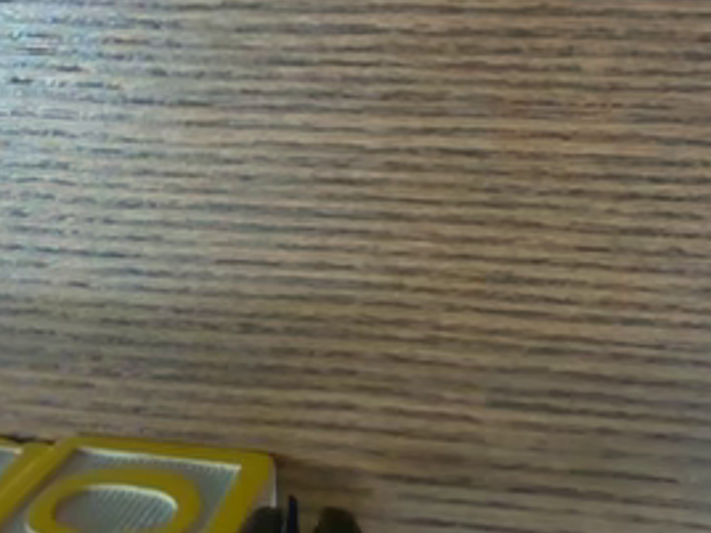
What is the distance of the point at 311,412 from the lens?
10.8cm

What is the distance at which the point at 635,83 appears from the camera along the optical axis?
93mm

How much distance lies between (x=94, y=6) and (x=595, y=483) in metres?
0.082

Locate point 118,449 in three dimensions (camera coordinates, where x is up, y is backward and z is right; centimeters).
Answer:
(-2.4, -11.1, -3.1)

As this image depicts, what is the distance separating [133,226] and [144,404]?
0.024 meters

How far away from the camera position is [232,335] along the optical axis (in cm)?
10.7

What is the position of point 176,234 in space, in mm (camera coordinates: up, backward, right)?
(4, -105, -22)

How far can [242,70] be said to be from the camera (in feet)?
0.325

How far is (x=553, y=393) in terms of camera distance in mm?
103

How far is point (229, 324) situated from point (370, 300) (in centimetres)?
1.8

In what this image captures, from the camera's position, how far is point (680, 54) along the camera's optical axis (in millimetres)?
91

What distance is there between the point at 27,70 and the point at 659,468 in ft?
0.293

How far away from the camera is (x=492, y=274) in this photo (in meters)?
0.101

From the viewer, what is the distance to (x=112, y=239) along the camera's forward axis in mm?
107

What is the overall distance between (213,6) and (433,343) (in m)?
0.047

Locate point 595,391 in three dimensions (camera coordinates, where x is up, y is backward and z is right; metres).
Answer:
(-0.014, -0.102, 0.028)

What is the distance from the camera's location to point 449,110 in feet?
0.317

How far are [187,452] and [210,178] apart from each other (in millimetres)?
36
